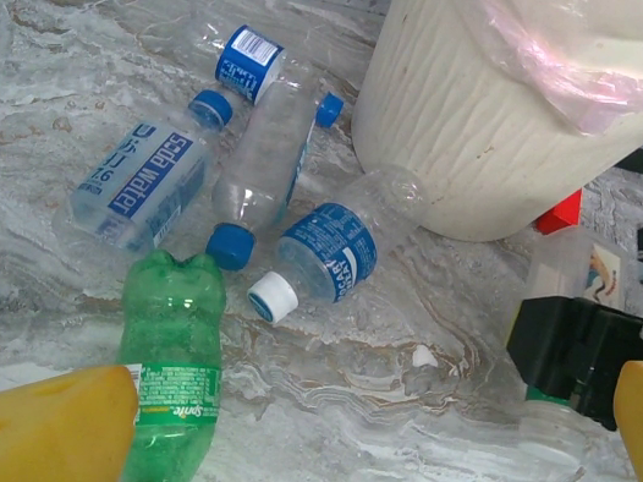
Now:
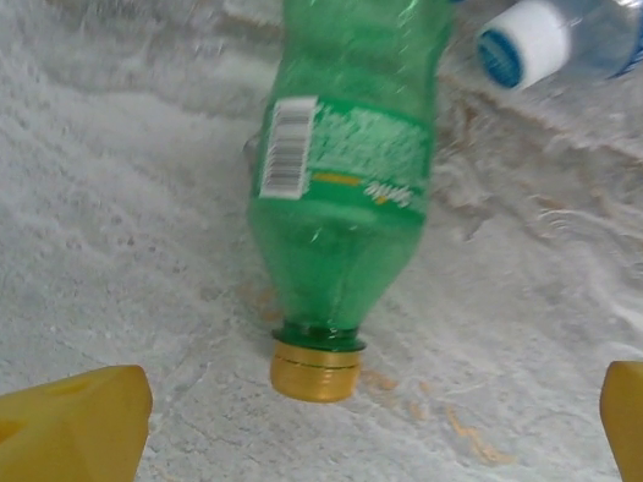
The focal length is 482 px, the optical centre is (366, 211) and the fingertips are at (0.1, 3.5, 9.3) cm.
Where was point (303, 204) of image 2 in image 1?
[139, 427]
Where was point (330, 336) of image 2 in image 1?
out of view
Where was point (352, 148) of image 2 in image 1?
[164, 389]
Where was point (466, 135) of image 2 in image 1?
[253, 349]
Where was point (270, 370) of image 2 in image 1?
out of view
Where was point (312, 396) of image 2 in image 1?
out of view
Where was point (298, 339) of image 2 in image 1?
out of view
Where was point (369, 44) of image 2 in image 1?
[172, 324]
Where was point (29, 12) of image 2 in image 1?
out of view
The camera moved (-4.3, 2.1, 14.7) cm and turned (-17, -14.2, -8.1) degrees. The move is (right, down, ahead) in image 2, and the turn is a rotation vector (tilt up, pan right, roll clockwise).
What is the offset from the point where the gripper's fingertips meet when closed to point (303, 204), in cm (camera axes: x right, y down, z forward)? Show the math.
Match in image 1: (139, 427)
Lens distortion: too large to triangulate
Depth ≈ 14.1 cm
Right of the camera = (x − centre x) × depth / focal length = (303 − 366) × 14.1 / 482 = -1.8 cm
Down from the camera = (y − centre y) × depth / focal length = (204 − 211) × 14.1 / 482 = -0.2 cm
Offset = (right, down, depth) − fingertips = (-1.8, -0.2, 14.1) − (0.1, 3.5, 9.3) = (-1.9, -3.7, 4.8) cm
Between the fingers? no
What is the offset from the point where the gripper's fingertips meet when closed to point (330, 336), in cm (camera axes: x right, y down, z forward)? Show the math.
Match in image 1: out of view, so can't triangulate
Depth ≈ 15.4 cm
Right of the camera = (x − centre x) × depth / focal length = (330 − 366) × 15.4 / 482 = -1.2 cm
Down from the camera = (y − centre y) × depth / focal length = (336 − 211) × 15.4 / 482 = 4.0 cm
Offset = (right, down, depth) − fingertips = (-1.2, 4.0, 15.4) − (0.1, 3.5, 9.3) = (-1.3, 0.5, 6.1) cm
Between the fingers? no
